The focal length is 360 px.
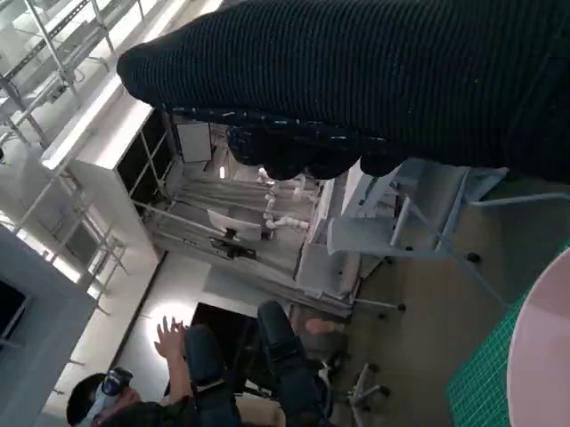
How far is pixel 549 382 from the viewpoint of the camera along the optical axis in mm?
274

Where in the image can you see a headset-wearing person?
(134,404)

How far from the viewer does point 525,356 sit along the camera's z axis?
0.924 ft
